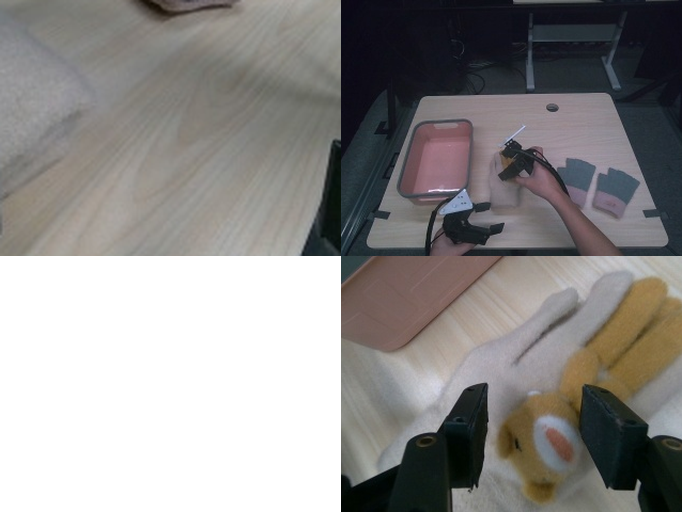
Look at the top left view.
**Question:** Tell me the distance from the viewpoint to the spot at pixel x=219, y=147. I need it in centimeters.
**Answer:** Maybe 22.0 centimeters.

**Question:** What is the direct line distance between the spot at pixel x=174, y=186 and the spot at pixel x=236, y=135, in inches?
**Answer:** Straight line: 2.1 inches.

